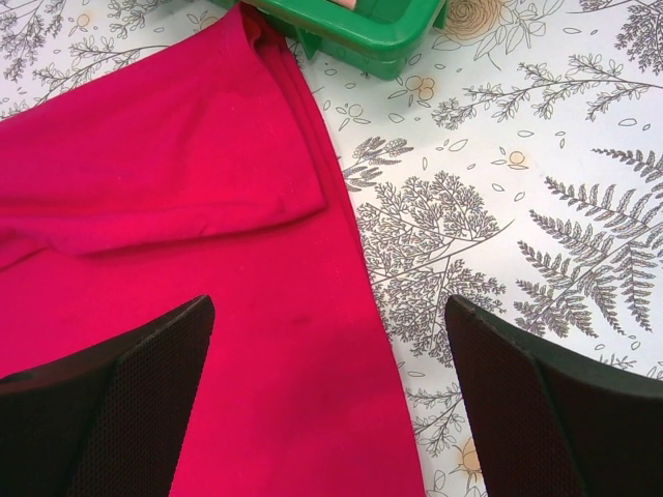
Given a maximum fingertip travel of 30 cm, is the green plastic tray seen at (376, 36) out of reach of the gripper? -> no
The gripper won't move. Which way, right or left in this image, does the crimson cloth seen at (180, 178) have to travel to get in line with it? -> right
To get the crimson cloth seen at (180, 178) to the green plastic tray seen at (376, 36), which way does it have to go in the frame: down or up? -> up
